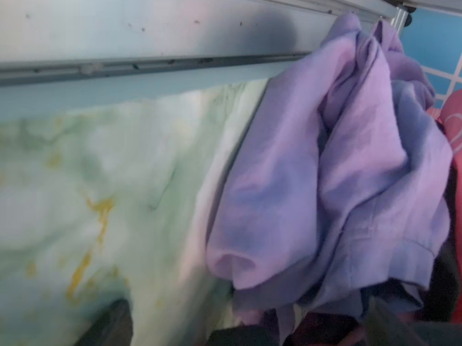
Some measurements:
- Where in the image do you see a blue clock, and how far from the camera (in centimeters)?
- I can't spot any blue clock.
- How far does the hand have to reach forward to get level with the cloth @ [325, 178], in centimeters?
- Close to 5.5 centimetres.
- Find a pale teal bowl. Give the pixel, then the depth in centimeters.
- I can't tell, because I don't see any pale teal bowl.
